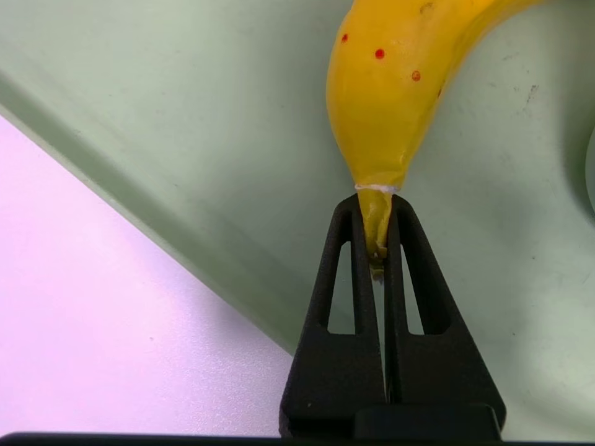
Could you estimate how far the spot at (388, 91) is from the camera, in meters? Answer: It's roughly 0.094 m from the lens.
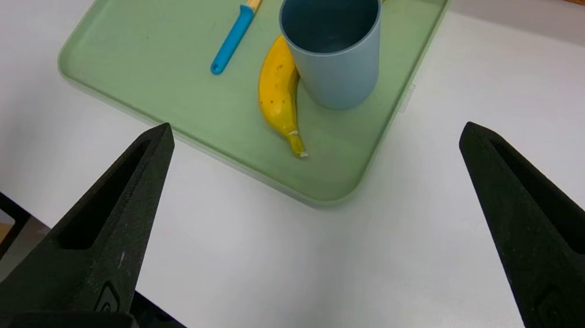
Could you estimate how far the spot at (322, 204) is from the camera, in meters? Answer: It's roughly 0.322 m from the lens.
